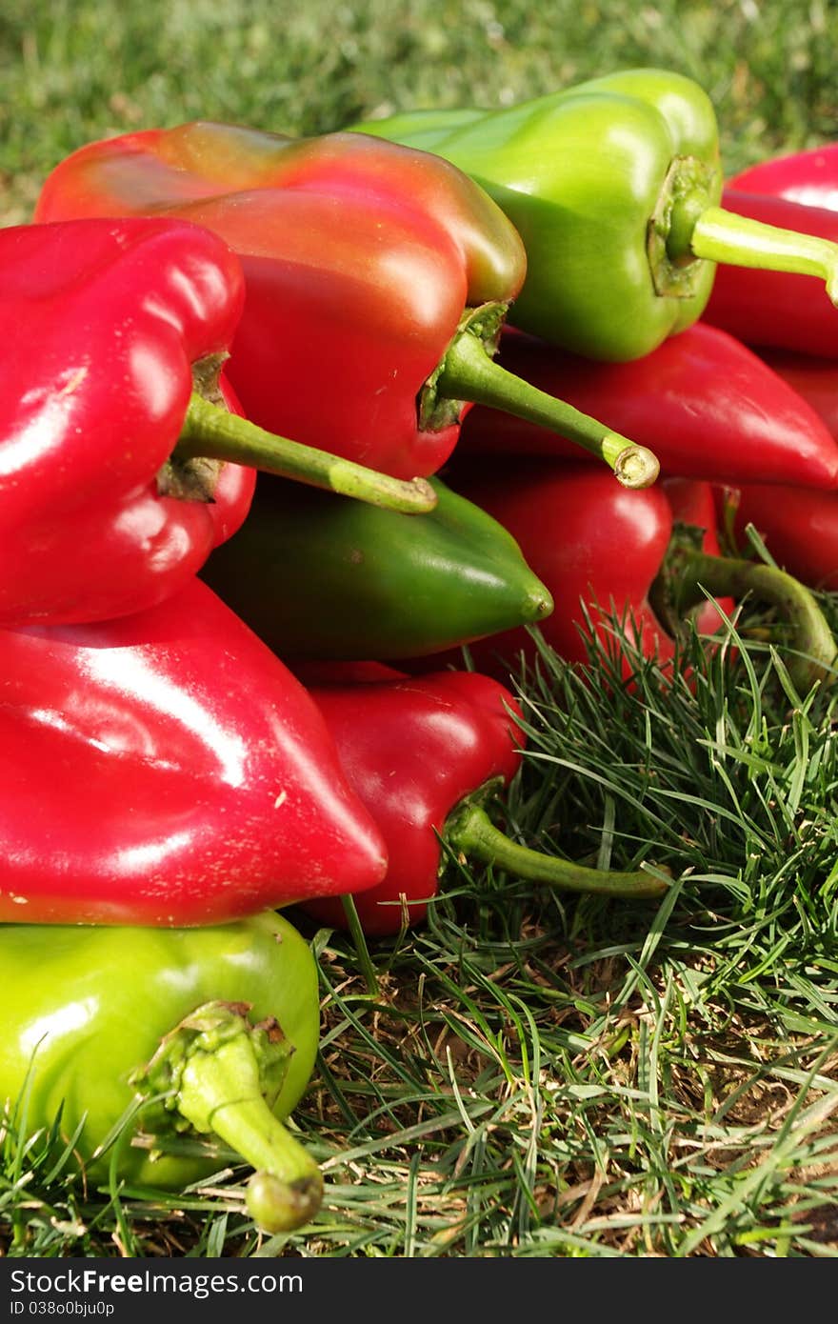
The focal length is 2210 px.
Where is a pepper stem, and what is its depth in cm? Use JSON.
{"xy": [294, 460], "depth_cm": 45.9}
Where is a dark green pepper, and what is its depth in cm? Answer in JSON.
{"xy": [372, 576], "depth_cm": 54.1}
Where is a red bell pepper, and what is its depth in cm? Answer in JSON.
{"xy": [343, 286], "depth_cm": 50.3}
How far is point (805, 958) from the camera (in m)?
0.509
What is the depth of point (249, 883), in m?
0.466
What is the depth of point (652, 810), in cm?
55.2
